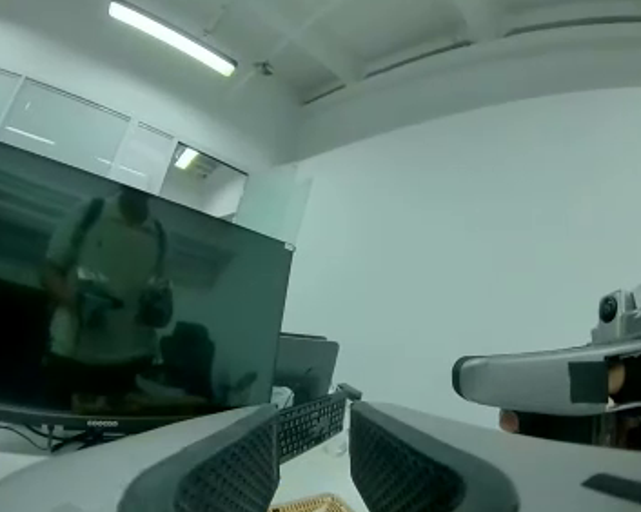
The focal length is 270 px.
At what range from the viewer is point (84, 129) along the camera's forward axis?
1.893 m

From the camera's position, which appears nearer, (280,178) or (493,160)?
(493,160)

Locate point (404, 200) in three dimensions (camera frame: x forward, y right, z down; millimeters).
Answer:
(1815, 568, -379)

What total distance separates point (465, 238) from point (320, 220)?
1233 mm

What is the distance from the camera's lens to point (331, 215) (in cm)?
227.4

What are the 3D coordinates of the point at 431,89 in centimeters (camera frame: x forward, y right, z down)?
(218.2, 99.7, -149.4)

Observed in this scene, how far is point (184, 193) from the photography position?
2918 mm

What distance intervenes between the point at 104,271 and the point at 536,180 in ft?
5.828

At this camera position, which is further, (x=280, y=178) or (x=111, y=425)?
(x=280, y=178)

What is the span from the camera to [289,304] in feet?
7.583

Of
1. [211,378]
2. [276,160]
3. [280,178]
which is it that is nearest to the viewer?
[211,378]

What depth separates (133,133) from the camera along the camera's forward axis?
2.221 metres

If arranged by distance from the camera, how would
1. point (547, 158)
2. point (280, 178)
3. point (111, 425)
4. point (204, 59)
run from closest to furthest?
point (111, 425), point (547, 158), point (204, 59), point (280, 178)

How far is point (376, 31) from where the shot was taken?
2.238 meters

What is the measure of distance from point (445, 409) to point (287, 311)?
57.30 inches

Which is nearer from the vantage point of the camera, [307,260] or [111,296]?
[111,296]

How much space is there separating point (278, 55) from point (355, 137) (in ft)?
4.584

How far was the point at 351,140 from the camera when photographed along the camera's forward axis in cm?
273.8

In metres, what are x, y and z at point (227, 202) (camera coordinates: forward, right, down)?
(3.276, -1.148, -0.677)

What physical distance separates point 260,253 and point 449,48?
2.719m

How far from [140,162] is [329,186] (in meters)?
1.843

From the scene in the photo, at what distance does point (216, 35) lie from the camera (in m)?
2.443

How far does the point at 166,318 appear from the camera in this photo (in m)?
0.382
